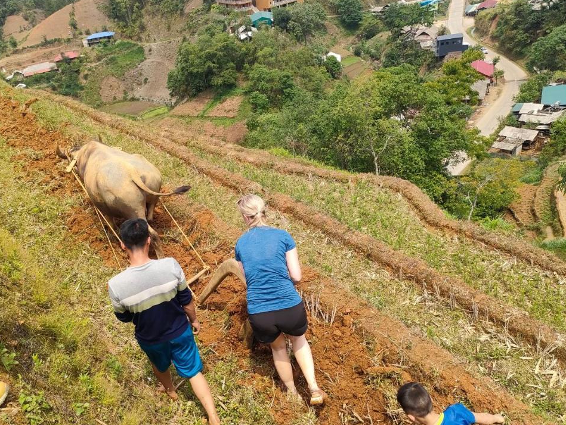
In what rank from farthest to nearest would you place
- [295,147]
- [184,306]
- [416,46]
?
[416,46] → [295,147] → [184,306]

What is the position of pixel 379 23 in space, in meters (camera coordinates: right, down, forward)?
(15.41, -30.23, 64.91)

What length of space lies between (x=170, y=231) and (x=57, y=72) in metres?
63.2

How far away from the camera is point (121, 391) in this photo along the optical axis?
361cm

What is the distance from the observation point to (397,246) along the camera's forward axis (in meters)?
8.15

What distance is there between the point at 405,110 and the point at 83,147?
17089 millimetres

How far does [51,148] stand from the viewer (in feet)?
30.6

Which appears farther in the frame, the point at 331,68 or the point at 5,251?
the point at 331,68

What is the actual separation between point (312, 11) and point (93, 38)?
37.1m

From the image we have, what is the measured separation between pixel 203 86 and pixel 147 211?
4398cm

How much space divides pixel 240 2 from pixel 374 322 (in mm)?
69852

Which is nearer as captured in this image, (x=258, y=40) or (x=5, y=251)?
(x=5, y=251)

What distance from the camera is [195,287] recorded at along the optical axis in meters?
5.66

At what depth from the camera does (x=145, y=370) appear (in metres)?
4.34

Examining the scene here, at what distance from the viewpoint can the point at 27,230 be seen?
21.4 ft

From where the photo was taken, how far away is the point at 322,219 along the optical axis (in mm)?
8387

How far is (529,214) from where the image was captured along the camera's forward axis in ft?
68.1

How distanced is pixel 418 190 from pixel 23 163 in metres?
9.40

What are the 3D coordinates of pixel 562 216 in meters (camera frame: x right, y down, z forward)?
(12.98, 0.17, 19.27)

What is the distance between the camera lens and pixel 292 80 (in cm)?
4097

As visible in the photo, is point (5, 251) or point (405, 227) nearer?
point (5, 251)

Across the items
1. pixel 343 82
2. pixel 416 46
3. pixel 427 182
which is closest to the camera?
pixel 427 182

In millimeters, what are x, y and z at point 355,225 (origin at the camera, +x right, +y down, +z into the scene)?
(1561, 286, 8789)
